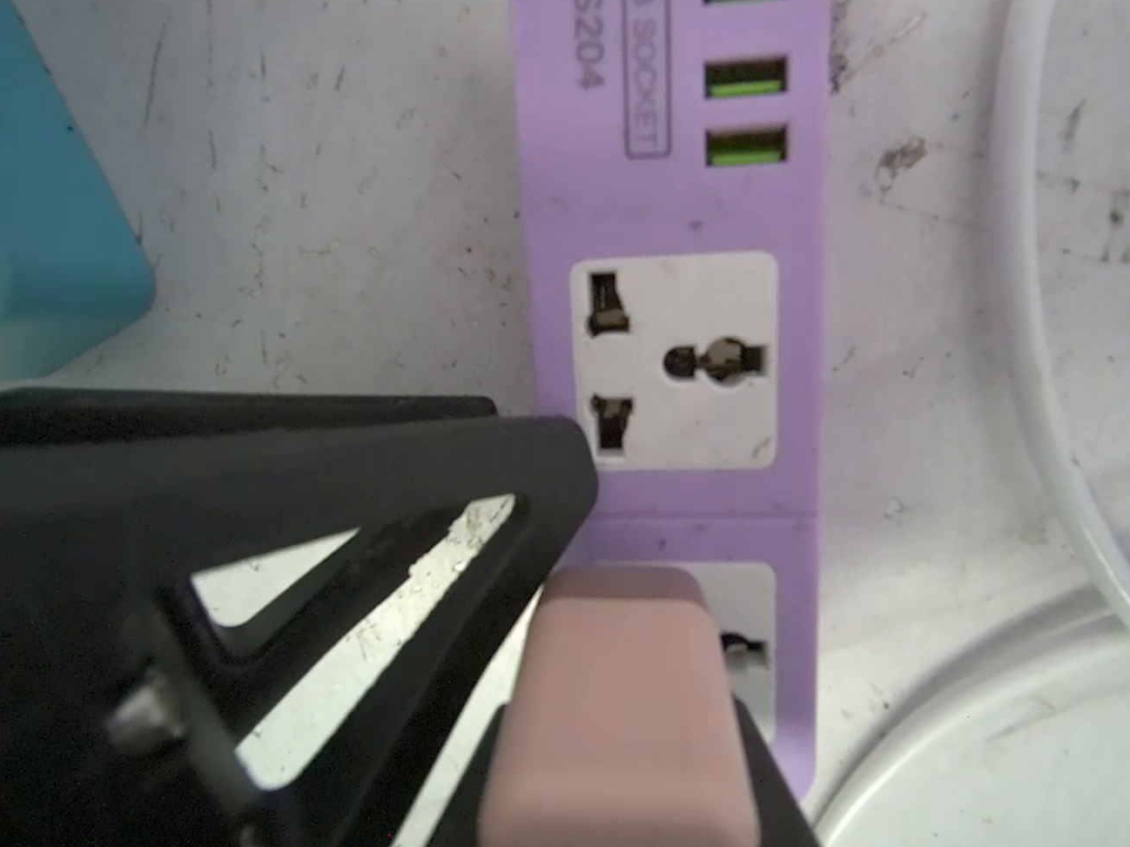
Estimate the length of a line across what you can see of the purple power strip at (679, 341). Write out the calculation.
Physical size ≈ 4.8 cm
Edges: (531, 341), (822, 341)
Size in pixels = 822 - 531 = 291 px
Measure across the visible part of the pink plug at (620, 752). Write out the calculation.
Physical size ≈ 2.7 cm
Edges: (494, 752), (744, 752)
Size in pixels = 744 - 494 = 250 px
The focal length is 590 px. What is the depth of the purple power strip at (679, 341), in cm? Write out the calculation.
Distance = focal length * physical size / size in pixels = 590 * 4.8 / 291 = 9.7 cm
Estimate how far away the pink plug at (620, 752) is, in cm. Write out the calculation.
Distance = focal length * physical size / size in pixels = 590 * 2.7 / 250 = 6.4 cm
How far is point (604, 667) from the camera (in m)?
0.073
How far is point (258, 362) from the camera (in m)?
0.139
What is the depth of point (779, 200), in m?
0.092
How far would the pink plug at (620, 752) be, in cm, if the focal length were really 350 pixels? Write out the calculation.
Distance = focal length * physical size / size in pixels = 350 * 2.7 / 250 = 3.8 cm
